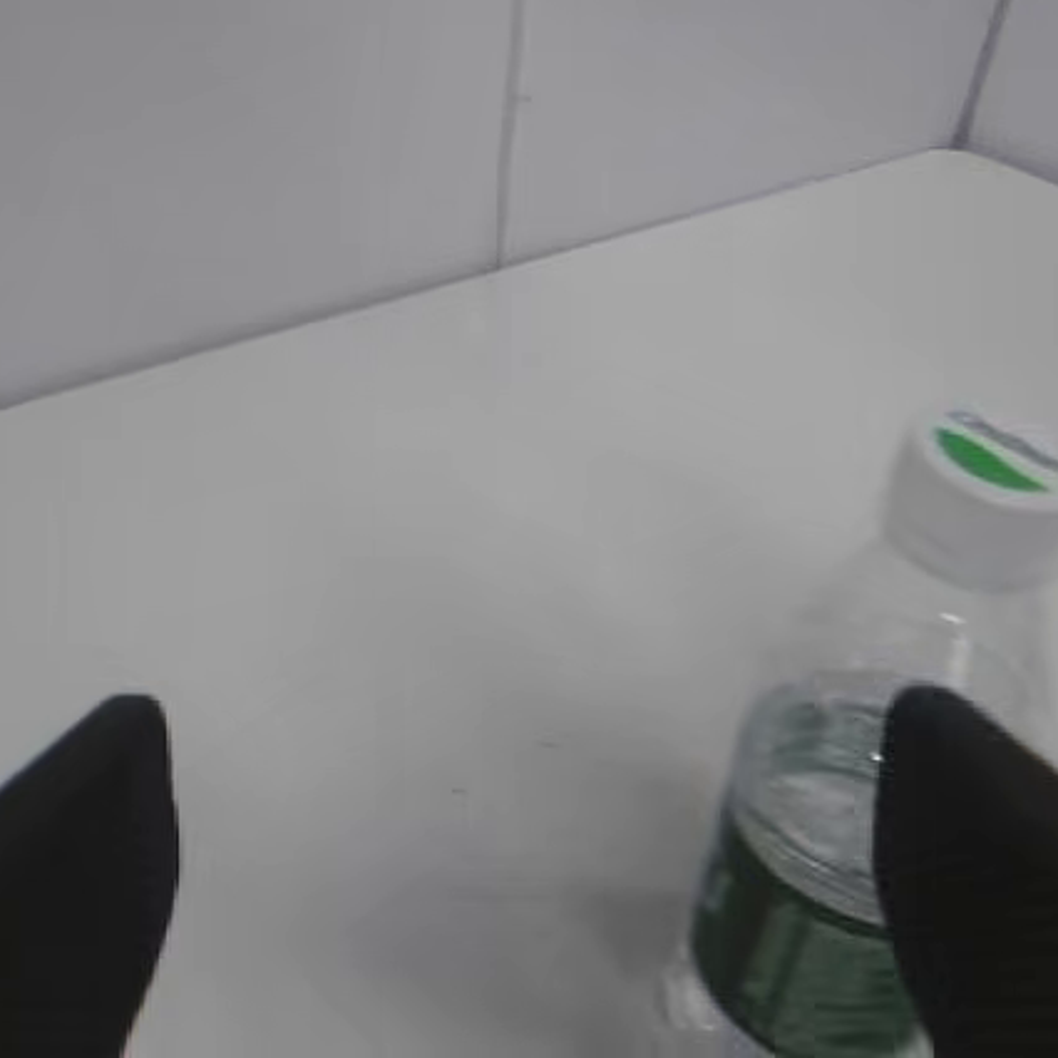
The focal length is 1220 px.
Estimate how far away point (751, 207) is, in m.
0.718
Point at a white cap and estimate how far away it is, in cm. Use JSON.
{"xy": [984, 497], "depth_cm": 21.2}
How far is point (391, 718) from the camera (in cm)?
36.3
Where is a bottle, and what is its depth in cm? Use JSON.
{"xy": [781, 969], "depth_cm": 26.0}
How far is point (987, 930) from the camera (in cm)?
9.2
